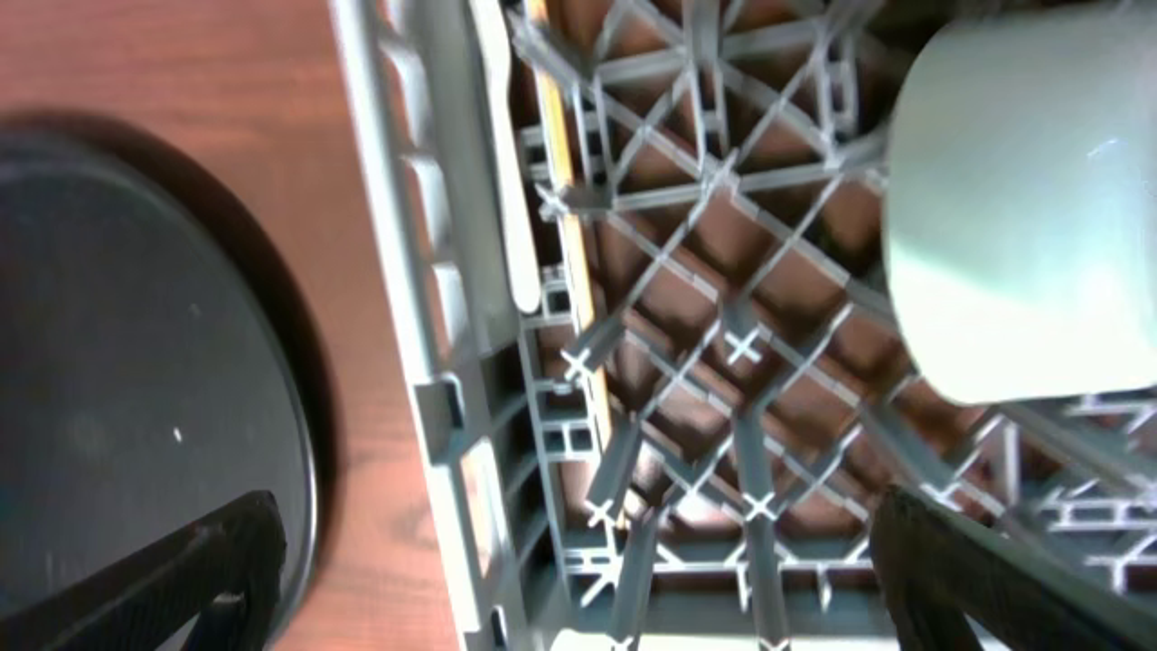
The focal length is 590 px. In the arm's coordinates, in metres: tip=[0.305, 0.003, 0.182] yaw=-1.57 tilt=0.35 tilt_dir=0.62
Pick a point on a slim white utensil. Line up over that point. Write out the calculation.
Slim white utensil: pixel (505, 167)
Going straight down, the gripper lands at: (657, 342)
Gap right in the picture ≈ -0.067 m
Gap up in the picture ≈ 0.078 m
Picture right, in the arm's axes = (cos(yaw), sin(yaw)) = (cos(-1.57), sin(-1.57)) = (0.001, -1.000)
Picture up, in the arm's axes = (-sin(yaw), cos(yaw)) = (1.000, 0.001)
Move = gap right * picture right + gap up * picture up = -0.067 * (0.001, -1.000) + 0.078 * (1.000, 0.001) = (0.078, 0.067) m
New position = tip + move = (0.305, 0.003) + (0.078, 0.067) = (0.383, 0.070) m
Length of the move = sqrt(0.078^2 + 0.067^2) = 0.103 m
Lined up already (within 0.02 m)? 0.103 >= 0.02, so no
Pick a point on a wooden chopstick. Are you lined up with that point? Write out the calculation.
Wooden chopstick: pixel (559, 172)
Going straight down, the gripper lands at: (657, 342)
Gap right in the picture ≈ -0.043 m
Gap up in the picture ≈ 0.076 m
Picture right, in the arm's axes = (cos(yaw), sin(yaw)) = (cos(-1.57), sin(-1.57)) = (0.001, -1.000)
Picture up, in the arm's axes = (-sin(yaw), cos(yaw)) = (1.000, 0.001)
Move = gap right * picture right + gap up * picture up = -0.043 * (0.001, -1.000) + 0.076 * (1.000, 0.001) = (0.076, 0.043) m
New position = tip + move = (0.305, 0.003) + (0.076, 0.043) = (0.381, 0.046) m
Length of the move = sqrt(0.076^2 + 0.043^2) = 0.087 m
Lined up (within 0.02 m)? 0.087 >= 0.02, so no
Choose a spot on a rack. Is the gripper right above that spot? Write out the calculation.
Rack: pixel (429, 402)
Going straight down, the gripper lands at: (657, 342)
Gap right in the picture ≈ -0.071 m
Gap up in the picture ≈ -0.009 m
Picture right, in the arm's axes = (cos(yaw), sin(yaw)) = (cos(-1.57), sin(-1.57)) = (0.001, -1.000)
Picture up, in the arm's axes = (-sin(yaw), cos(yaw)) = (1.000, 0.001)
Move = gap right * picture right + gap up * picture up = -0.071 * (0.001, -1.000) + (-0.009) * (1.000, 0.001) = (-0.009, 0.071) m
New position = tip + move = (0.305, 0.003) + (-0.009, 0.071) = (0.296, 0.074) m
Length of the move = sqrt((-0.009)^2 + 0.071^2) = 0.072 m
Lined up (within 0.02 m)? 0.072 >= 0.02, so no
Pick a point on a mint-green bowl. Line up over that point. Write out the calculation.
Mint-green bowl: pixel (1013, 201)
Going straight down, the gripper lands at: (657, 342)
Gap right in the picture ≈ 0.095 m
Gap up in the picture ≈ 0.058 m
Picture right, in the arm's axes = (cos(yaw), sin(yaw)) = (cos(-1.57), sin(-1.57)) = (0.001, -1.000)
Picture up, in the arm's axes = (-sin(yaw), cos(yaw)) = (1.000, 0.001)
Move = gap right * picture right + gap up * picture up = 0.095 * (0.001, -1.000) + 0.058 * (1.000, 0.001) = (0.058, -0.095) m
New position = tip + move = (0.305, 0.003) + (0.058, -0.095) = (0.363, -0.092) m
Length of the move = sqrt(0.058^2 + (-0.095)^2) = 0.111 m
Lined up already (within 0.02 m)? 0.111 >= 0.02, so no
